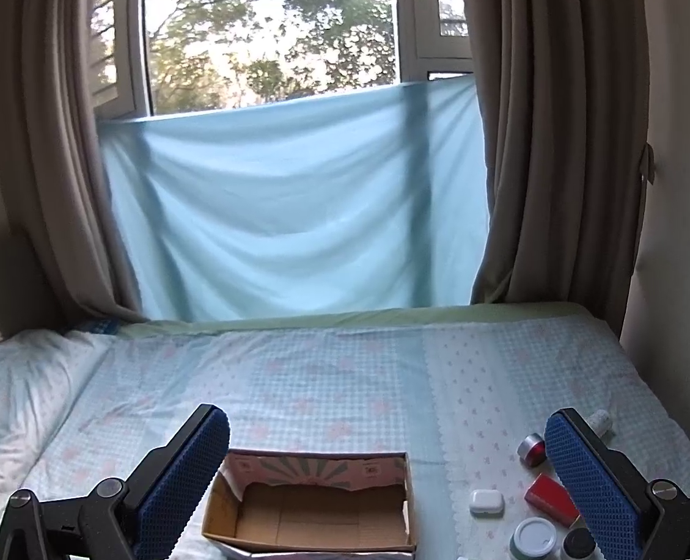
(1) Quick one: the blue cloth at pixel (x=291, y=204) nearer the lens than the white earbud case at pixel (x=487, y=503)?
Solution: no
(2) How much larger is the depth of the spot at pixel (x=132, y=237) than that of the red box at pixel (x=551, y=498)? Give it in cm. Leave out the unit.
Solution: 82
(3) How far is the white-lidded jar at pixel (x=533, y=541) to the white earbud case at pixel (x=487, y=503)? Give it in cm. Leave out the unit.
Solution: 12
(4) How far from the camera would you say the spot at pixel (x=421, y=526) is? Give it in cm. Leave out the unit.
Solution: 51
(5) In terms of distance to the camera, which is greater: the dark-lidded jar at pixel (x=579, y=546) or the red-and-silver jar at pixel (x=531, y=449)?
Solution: red-and-silver jar
